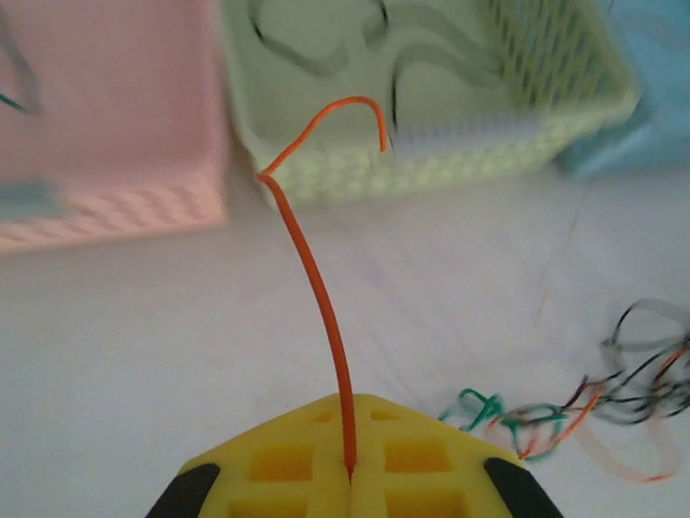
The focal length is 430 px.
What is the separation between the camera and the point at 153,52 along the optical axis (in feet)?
0.90

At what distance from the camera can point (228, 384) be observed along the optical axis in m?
0.23

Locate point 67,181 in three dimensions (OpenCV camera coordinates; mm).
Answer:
(-107, -29, 161)

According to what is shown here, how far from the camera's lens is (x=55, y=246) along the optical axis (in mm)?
232

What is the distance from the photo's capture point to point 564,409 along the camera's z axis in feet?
0.81

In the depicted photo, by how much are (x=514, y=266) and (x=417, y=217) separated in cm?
7.0

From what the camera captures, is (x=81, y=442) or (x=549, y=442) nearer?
(x=81, y=442)

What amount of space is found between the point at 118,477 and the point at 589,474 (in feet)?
0.83

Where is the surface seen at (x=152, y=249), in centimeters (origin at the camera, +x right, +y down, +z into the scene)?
(-11.0, -0.5, 24.1)

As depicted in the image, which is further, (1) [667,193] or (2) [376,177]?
(1) [667,193]

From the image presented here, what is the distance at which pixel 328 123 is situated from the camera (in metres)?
0.28

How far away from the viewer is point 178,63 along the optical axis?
0.27 metres

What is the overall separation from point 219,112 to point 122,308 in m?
0.12

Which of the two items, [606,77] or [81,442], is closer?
[81,442]

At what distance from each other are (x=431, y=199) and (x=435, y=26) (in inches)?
5.64

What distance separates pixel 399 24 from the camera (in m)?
0.32

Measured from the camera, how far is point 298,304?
0.24 meters

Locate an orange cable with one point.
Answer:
(320,283)
